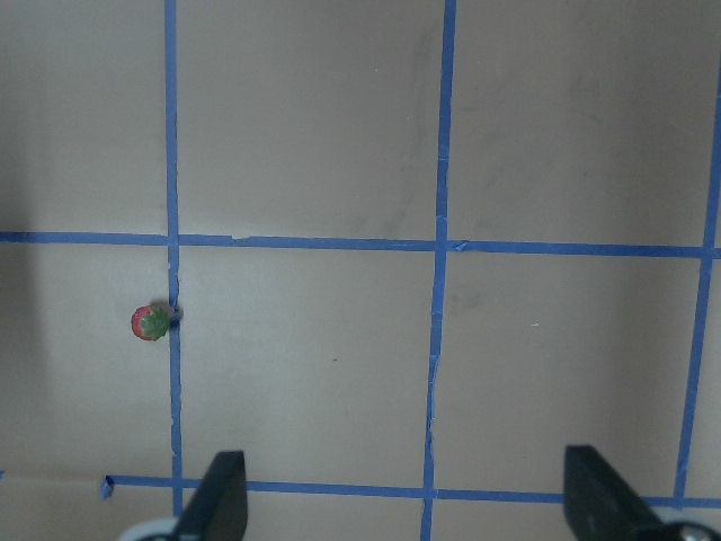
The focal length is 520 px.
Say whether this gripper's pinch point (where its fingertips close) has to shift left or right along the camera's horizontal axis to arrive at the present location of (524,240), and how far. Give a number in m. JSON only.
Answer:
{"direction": "right", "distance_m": 0.132}

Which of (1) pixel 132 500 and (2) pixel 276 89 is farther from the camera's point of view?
(1) pixel 132 500

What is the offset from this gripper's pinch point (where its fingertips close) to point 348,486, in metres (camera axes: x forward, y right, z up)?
(0.339, -0.025, -0.146)

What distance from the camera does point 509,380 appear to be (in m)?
0.481

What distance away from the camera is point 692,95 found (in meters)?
0.444

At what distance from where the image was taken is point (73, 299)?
0.487 metres

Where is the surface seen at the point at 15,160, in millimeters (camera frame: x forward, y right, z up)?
(472, -315, 102)

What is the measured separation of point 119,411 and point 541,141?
46.1cm

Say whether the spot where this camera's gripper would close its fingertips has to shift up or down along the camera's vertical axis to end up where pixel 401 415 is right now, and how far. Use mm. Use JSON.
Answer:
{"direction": "down", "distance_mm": 76}

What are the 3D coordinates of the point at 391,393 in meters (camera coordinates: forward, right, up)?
(0.487, 0.027, -0.113)

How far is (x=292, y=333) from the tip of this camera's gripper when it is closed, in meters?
0.332

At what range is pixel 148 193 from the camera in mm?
472

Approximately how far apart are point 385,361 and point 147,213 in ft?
0.840

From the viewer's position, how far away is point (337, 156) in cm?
46.2

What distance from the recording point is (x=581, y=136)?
1.484ft

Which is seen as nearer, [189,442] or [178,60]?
[178,60]

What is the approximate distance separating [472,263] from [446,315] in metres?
0.052

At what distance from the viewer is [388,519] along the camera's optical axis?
0.502 metres

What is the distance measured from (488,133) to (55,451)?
0.505 m

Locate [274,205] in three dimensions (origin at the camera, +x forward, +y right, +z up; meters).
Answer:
(0.469, -0.079, 0.060)

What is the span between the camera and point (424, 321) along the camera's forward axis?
0.477 meters

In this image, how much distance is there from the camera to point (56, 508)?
51.3cm

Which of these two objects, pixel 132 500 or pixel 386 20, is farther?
pixel 132 500

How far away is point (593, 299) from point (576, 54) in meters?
0.212

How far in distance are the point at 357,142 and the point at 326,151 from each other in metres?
0.029
